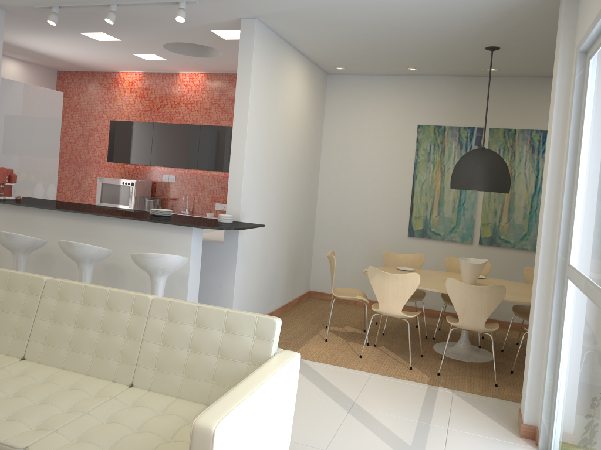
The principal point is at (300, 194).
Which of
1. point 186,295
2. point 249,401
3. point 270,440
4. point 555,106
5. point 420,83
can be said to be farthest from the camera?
point 420,83

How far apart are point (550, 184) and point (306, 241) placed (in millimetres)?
3936

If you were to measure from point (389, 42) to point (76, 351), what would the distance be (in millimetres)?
4179

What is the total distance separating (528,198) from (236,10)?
165 inches

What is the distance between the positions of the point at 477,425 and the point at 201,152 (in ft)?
17.2

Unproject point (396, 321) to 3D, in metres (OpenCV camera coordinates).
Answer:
(1.20, 1.60, 6.49)

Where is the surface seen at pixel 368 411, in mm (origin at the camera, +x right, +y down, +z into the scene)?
(503, 1610, 3854)

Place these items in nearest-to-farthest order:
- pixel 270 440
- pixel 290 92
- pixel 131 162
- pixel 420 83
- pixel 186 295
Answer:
pixel 270 440 → pixel 186 295 → pixel 290 92 → pixel 420 83 → pixel 131 162

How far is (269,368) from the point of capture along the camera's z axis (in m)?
2.53

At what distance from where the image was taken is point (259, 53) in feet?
16.9

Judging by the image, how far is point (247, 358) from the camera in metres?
2.74

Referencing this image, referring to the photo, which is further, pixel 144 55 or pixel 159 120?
pixel 159 120

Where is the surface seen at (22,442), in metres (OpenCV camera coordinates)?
(-1.20, 1.07, 2.24)

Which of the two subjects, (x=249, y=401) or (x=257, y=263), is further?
(x=257, y=263)

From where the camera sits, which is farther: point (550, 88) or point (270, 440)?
point (550, 88)

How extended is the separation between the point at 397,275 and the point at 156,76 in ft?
17.7

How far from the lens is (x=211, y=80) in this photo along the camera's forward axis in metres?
7.96

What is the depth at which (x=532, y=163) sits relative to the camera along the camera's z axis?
6.47 metres

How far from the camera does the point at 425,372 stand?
4785 mm

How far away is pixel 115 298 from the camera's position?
10.1ft

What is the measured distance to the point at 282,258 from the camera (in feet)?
20.6

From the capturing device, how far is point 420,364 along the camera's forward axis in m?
5.00

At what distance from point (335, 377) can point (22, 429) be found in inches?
105
